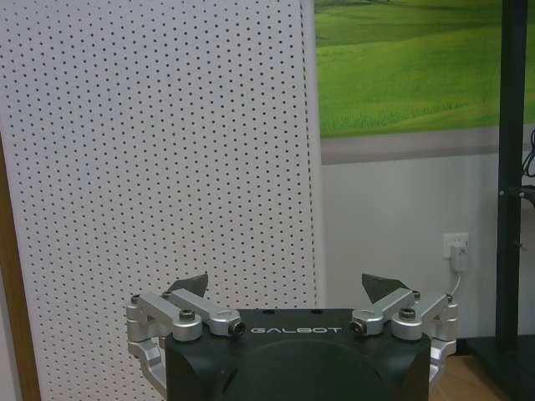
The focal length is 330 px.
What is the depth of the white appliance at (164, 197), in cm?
57.8
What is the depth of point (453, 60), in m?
1.02
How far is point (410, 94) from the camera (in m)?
1.04
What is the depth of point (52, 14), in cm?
52.6
